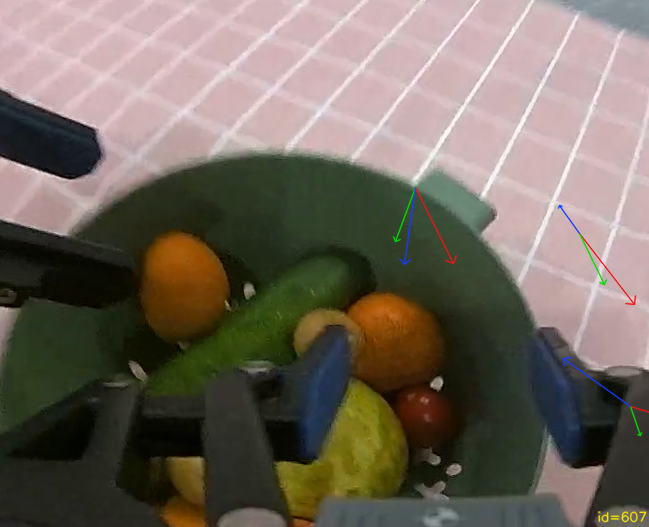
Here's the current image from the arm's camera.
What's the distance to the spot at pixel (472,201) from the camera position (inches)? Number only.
9.6
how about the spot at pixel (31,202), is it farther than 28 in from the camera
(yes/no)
no
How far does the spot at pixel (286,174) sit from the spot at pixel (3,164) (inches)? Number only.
8.7
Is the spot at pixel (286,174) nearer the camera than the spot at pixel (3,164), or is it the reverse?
spot at pixel (286,174)
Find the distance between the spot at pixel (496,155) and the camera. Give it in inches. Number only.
14.4
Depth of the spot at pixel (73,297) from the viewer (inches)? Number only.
5.6
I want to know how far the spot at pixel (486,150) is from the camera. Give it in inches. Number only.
14.5
